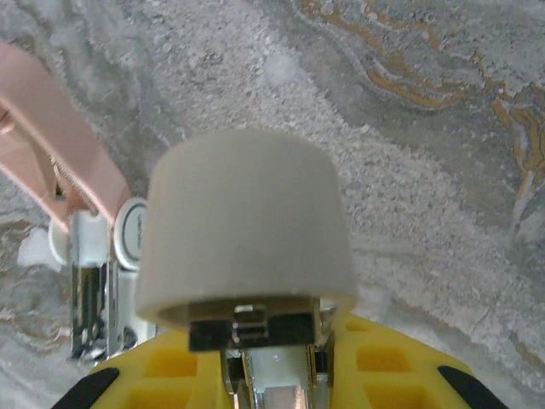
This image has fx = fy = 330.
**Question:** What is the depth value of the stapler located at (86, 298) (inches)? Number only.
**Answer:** 4.6

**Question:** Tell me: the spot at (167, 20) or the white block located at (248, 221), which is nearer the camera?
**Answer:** white block located at (248, 221)

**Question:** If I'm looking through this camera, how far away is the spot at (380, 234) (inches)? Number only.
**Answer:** 4.8

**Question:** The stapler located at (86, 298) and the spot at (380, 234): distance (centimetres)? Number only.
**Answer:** 10.8

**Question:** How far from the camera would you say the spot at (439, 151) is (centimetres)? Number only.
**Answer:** 11.9

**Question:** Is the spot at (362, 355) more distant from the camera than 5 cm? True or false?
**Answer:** True.

